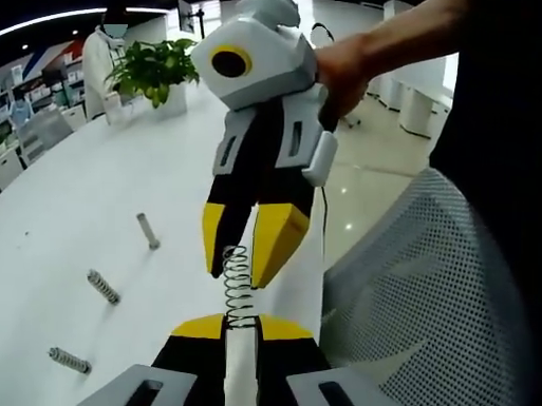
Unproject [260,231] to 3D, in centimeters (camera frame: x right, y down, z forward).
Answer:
(-0.6, 1.5, 11.9)

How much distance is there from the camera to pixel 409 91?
2.622 metres

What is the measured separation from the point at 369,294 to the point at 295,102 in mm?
182

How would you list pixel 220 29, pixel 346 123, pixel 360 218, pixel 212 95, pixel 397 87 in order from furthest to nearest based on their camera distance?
pixel 397 87 > pixel 346 123 > pixel 360 218 > pixel 212 95 > pixel 220 29

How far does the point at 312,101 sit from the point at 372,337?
20.8 centimetres

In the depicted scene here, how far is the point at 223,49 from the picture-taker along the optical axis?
4.38 inches

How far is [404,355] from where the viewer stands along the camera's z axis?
12.9 cm

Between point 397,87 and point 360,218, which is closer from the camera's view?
point 360,218

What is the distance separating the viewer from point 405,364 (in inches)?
4.82

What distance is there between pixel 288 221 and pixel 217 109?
784 millimetres

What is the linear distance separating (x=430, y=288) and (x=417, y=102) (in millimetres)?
3641

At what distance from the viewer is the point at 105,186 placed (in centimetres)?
38.9

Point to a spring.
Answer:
[238, 283]

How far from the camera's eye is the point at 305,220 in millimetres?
124

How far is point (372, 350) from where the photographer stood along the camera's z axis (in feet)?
0.530

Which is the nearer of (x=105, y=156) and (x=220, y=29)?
(x=220, y=29)

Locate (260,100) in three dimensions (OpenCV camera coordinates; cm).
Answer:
(-0.6, -7.5, 15.2)

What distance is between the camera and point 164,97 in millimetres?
657
